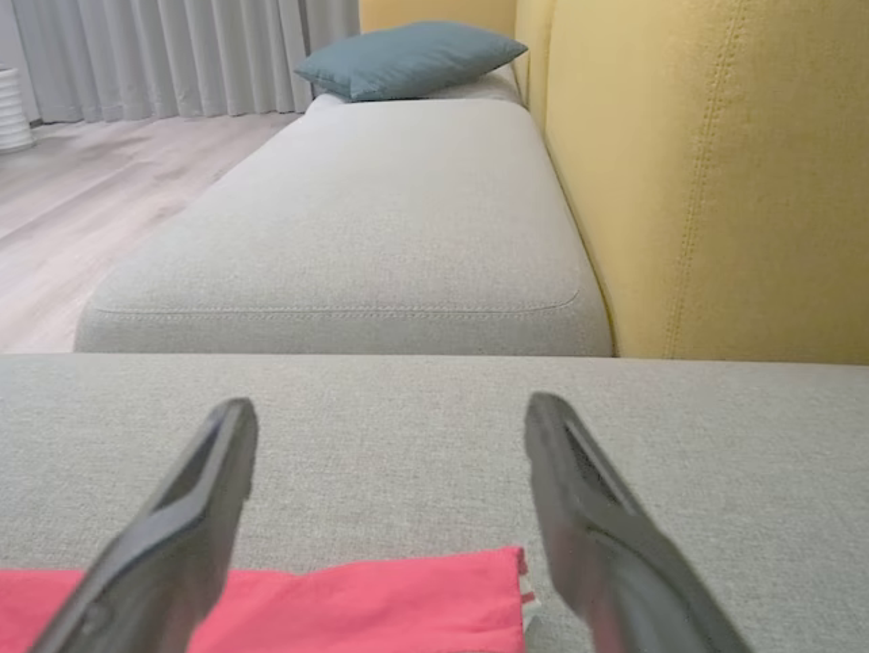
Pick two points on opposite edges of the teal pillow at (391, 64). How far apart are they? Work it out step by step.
True size: about 54.1 cm
Opposite edges: (310, 82), (514, 39)
Size in the image = sqrt((514 - 310)^2 + (82 - 39)^2) = 208 px
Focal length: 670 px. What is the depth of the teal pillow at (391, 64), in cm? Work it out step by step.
Distance from the camera = focal length * true size / size in the image = 670 * 54.1 / 208 = 174.3 cm
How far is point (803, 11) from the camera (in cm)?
43.3
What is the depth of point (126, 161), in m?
2.862
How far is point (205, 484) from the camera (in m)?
0.092
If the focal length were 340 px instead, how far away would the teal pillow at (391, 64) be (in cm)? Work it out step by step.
Distance from the camera = focal length * true size / size in the image = 340 * 54.1 / 208 = 88.4 cm
